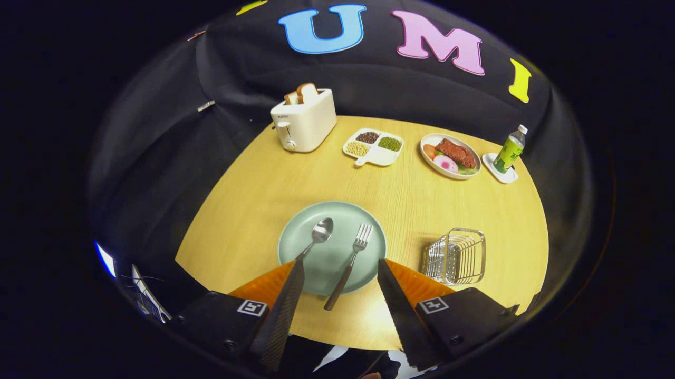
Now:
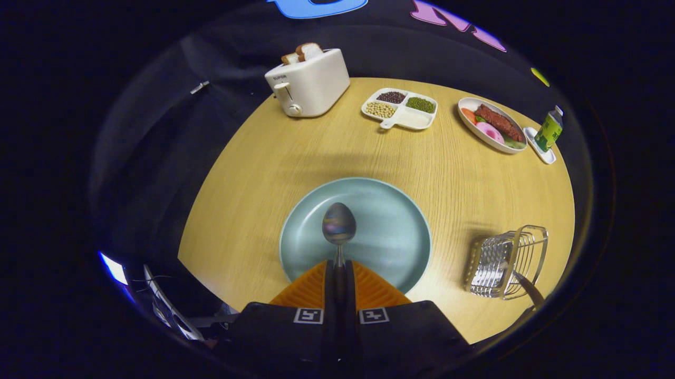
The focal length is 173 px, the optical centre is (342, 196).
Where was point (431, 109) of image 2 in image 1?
[397, 148]
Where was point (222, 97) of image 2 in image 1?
[224, 118]
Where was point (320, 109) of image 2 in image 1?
[311, 146]
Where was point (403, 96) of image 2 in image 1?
[377, 136]
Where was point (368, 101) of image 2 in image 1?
[349, 141]
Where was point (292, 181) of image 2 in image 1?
[287, 202]
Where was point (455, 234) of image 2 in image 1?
[408, 242]
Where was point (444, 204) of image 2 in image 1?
[399, 221]
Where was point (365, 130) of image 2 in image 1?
[343, 166]
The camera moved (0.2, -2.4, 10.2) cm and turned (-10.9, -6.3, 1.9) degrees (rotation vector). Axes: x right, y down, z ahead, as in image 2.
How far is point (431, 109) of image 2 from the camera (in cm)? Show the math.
Match in image 1: (397, 148)
Lens distortion: too large to triangulate
Depth by eye ≈ 31.1 cm
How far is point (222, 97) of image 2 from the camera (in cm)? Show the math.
Match in image 1: (224, 118)
Lens distortion: too large to triangulate
Depth by eye ≈ 51.7 cm
